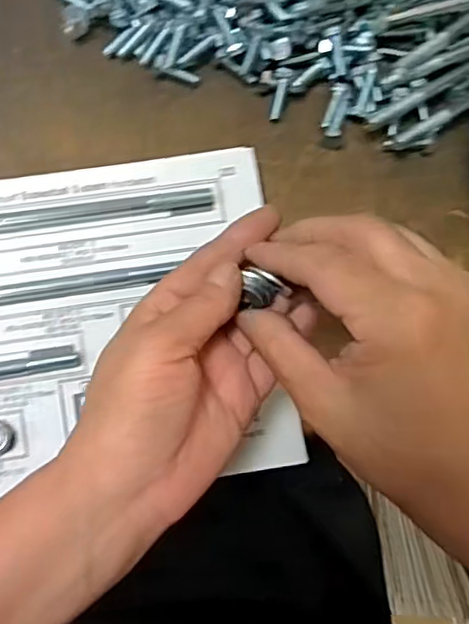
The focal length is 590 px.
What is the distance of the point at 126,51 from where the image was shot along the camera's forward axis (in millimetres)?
375

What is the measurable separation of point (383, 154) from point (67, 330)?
0.777 feet

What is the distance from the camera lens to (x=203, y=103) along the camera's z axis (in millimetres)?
390

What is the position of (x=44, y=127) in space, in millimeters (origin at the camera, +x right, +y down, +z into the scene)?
(-124, -118, 365)

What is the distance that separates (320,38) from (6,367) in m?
0.287

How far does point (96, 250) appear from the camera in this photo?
34.5 cm

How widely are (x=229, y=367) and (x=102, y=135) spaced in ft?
0.620

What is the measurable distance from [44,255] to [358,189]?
0.668 ft

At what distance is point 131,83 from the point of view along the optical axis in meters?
0.379

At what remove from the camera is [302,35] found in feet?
1.267

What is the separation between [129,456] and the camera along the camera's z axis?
8.63 inches

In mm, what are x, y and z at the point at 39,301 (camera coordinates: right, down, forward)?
(-116, -7, 330)

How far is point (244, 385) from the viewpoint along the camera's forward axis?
0.278 m

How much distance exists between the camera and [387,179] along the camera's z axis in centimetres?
41.2

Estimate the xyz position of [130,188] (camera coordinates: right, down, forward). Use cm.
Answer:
(-6.5, -7.4, 35.2)

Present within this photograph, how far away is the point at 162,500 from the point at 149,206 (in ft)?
0.606

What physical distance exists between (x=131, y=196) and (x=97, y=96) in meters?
0.078

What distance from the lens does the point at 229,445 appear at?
264mm
